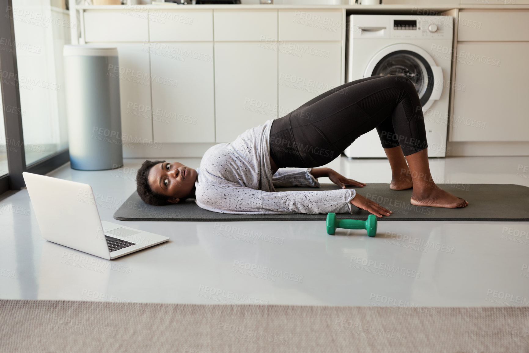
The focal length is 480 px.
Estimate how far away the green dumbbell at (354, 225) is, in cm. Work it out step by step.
Opposite edges: (326, 223), (377, 225)
Real span ≈ 20.1 cm
Apparent span = √((377 − 326)² + (225 − 223)²) = 51 px
Depth = focal length × real span ÷ apparent span = 480 × 20.1 ÷ 51 = 189.2 cm
